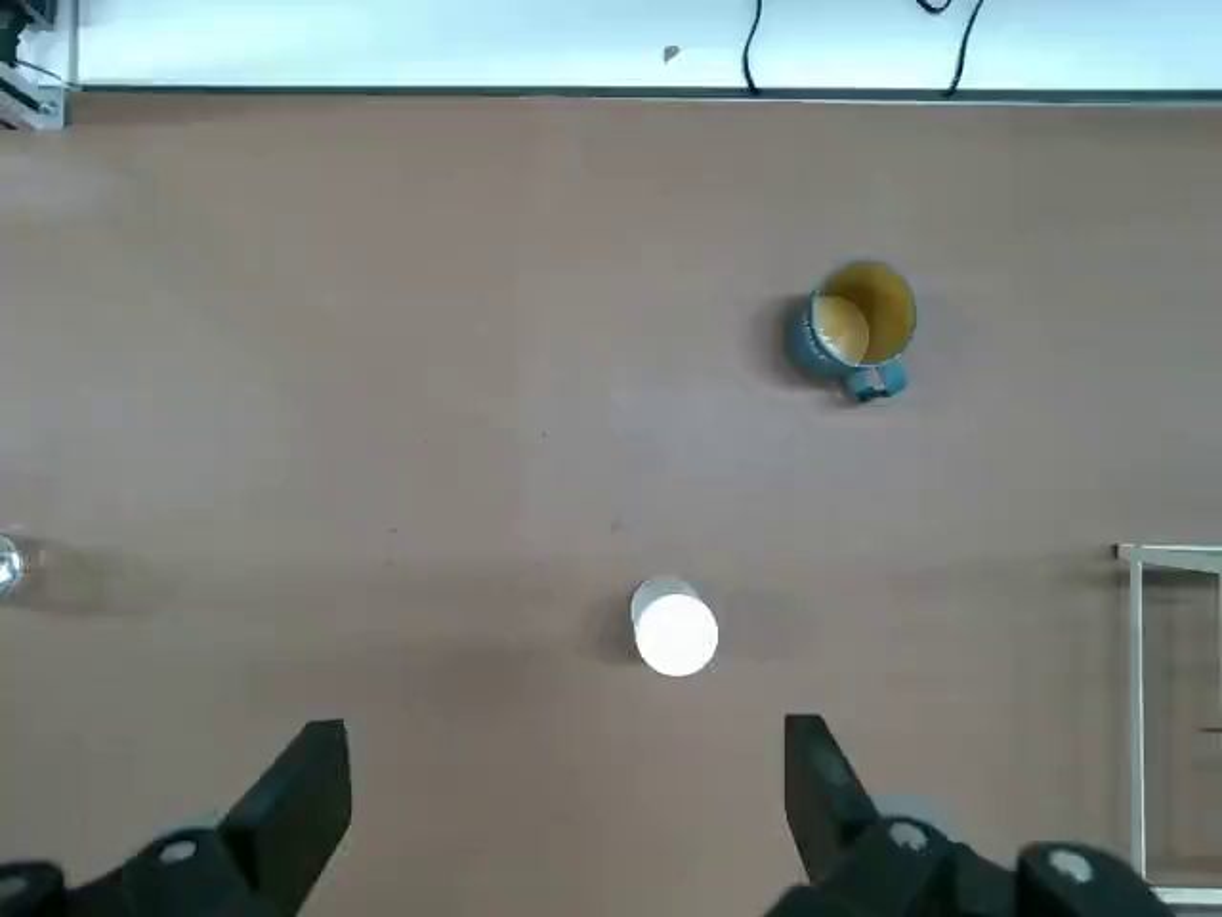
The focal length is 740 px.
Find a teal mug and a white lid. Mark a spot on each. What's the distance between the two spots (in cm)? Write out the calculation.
Teal mug: pixel (850, 333), depth ≈ 64.3 cm
White lid: pixel (676, 625), depth ≈ 52.6 cm
Offset in the image plane ≈ 28.0 cm
Depth offset = 64.3 - 52.6 = 11.7 cm
Distance = sqrt(offset in the image plane^2 + depth offset^2) = sqrt(28.0^2 + 11.7^2) = 30.3 cm
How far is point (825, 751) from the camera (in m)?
0.122
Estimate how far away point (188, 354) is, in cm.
64.4
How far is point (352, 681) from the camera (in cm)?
63.6
